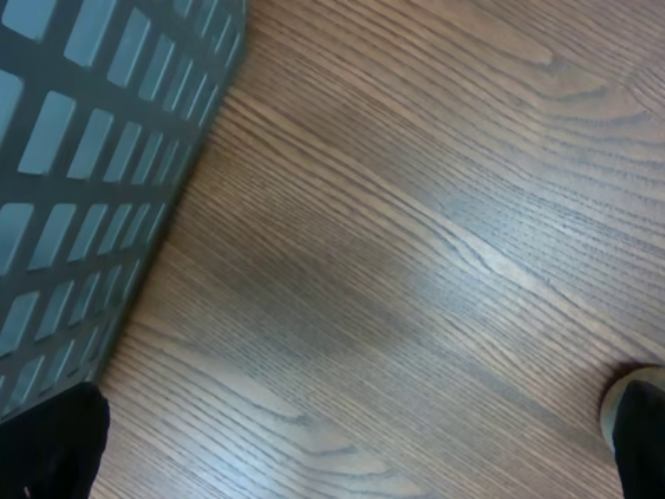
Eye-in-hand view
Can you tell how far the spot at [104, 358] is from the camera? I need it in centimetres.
Approximately 30.1 cm.
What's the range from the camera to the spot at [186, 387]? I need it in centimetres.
The spot at [186, 387] sits about 31.5 cm away.
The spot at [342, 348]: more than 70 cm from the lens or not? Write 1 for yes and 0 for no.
0
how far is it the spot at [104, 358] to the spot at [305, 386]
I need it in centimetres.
Just about 13.4 cm.
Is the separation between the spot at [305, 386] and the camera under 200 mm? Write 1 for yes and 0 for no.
0
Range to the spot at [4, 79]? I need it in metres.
Roughly 0.112 m from the viewpoint.
